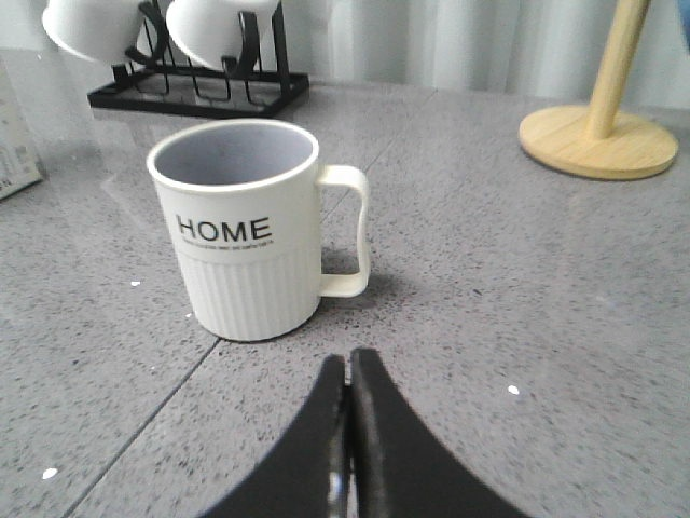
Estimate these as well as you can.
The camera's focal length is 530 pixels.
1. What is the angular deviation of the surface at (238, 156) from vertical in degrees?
9
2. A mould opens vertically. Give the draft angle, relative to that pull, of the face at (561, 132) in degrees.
88
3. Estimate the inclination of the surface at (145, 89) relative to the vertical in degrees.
89
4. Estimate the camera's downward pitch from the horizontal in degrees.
36
